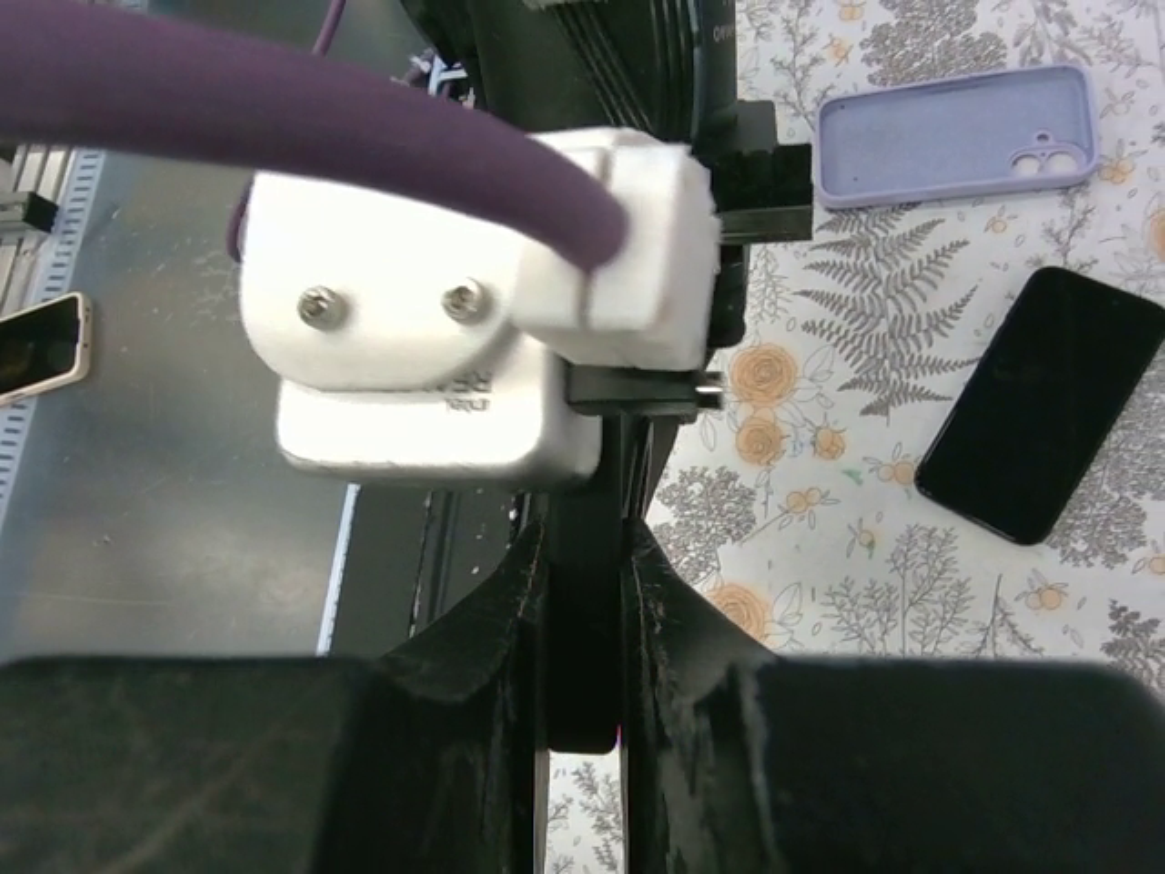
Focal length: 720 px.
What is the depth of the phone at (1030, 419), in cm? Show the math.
True size ≈ 14.5 cm
Endpoints: (972, 519), (1108, 287)
Size in pixels = sqrt((1108 - 972)^2 + (519 - 287)^2) = 269 px
Distance = focal length * true size / size in pixels = 720 * 14.5 / 269 = 38.8 cm
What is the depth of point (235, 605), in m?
0.508
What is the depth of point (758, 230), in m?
0.131
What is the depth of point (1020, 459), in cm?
37.6
